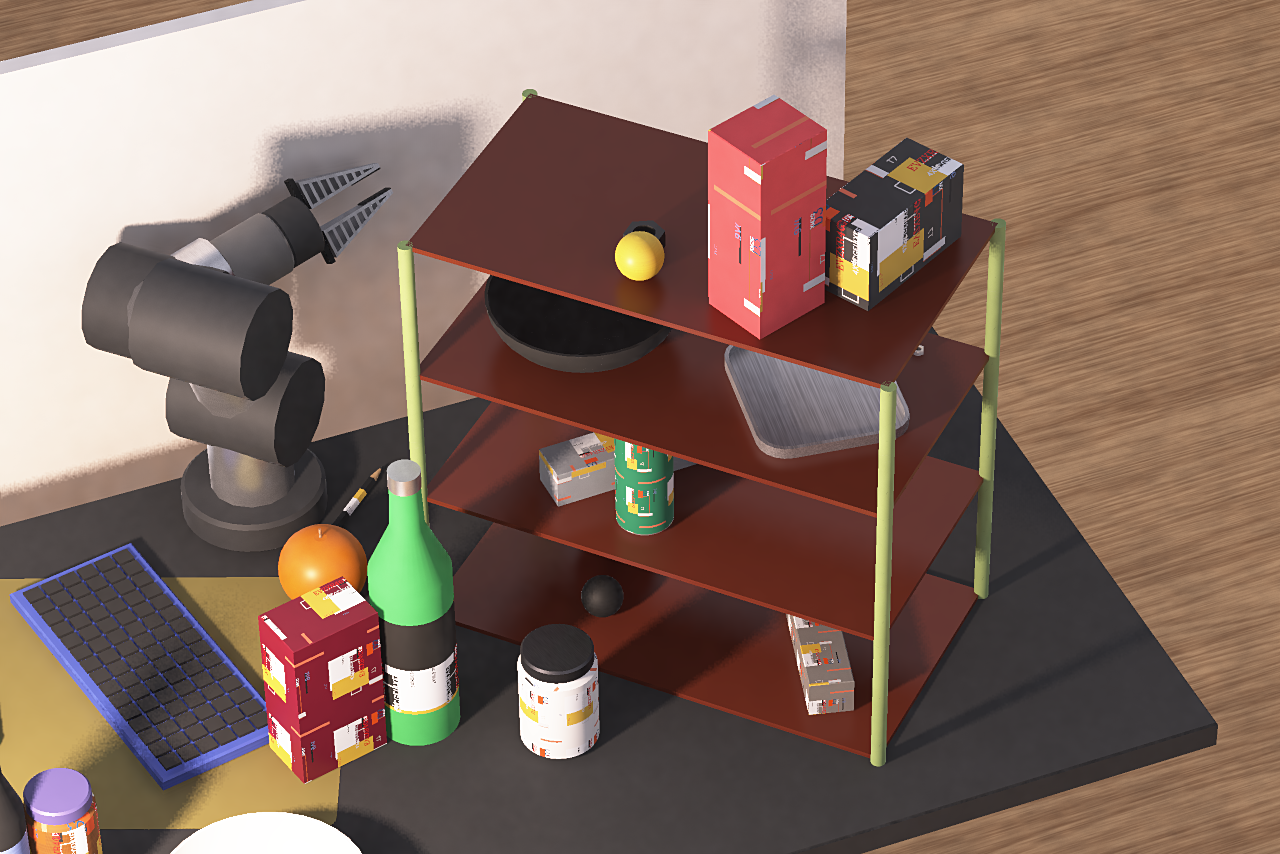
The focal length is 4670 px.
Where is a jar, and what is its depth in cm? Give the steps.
Position in the image: (558, 691)
Edges: (556, 624), (560, 758)
Size in pixels = √((560 - 556)² + (758 - 624)²) = 134 px
Real size ≈ 12.4 cm
Distance = focal length × real size / size in pixels = 4670 × 12.4 / 134 = 432.1 cm
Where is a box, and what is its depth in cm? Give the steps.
Position in the image: (767, 216)
Edges: (767, 98), (767, 334)
Size in pixels = 334 - 98 = 236 px
Real size ≈ 20.6 cm
Distance = focal length × real size / size in pixels = 4670 × 20.6 / 236 = 407.6 cm
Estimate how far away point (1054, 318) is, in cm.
570.0
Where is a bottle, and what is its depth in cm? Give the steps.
Position in the image: (414, 617)
Edges: (371, 605), (453, 599)
Size in pixels = √((453 - 371)² + (605 - 599)²) = 82 px
Real size ≈ 7.3 cm
Distance = focal length × real size / size in pixels = 4670 × 7.3 / 82 = 415.7 cm
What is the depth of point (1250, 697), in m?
5.19
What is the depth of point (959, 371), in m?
4.19
